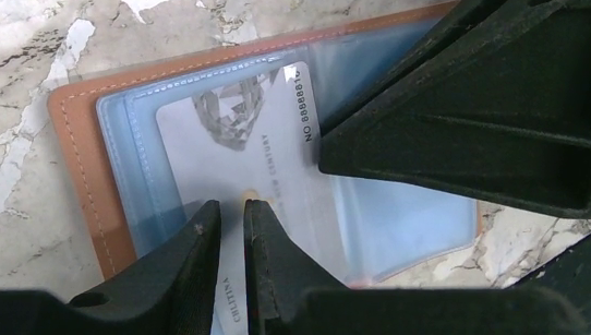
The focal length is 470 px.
Input: How far is the surface at <530, 313> from me, looking through this camera? I need it in cm.
Output: around 3.5 centimeters
Input: please estimate depth for the surface at <530, 112>
I need it in cm.
Output: around 14.0 centimeters
Input: When you look at this picture and think about how far things are from the camera, which would you say is nearer, the surface at <482, 249> or the surface at <110, 261>?
Output: the surface at <110, 261>
Input: Tell me how far into the scene the surface at <123, 121> sits, measured from the camera. I need it in cm.
Output: around 13.4 centimeters
